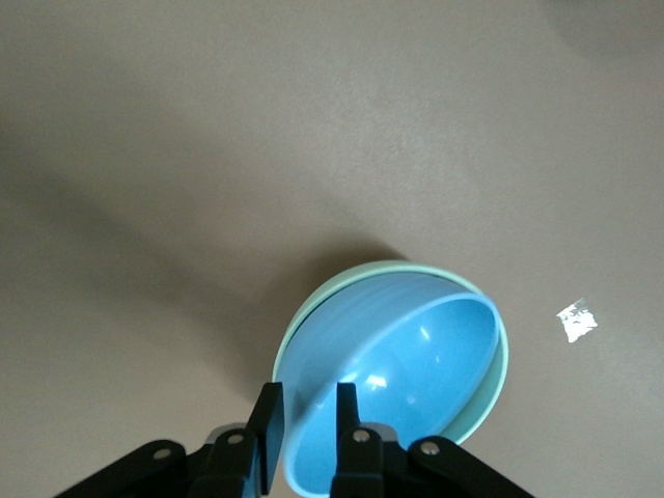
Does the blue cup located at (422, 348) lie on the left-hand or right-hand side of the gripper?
right
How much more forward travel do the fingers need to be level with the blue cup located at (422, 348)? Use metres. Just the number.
0.086
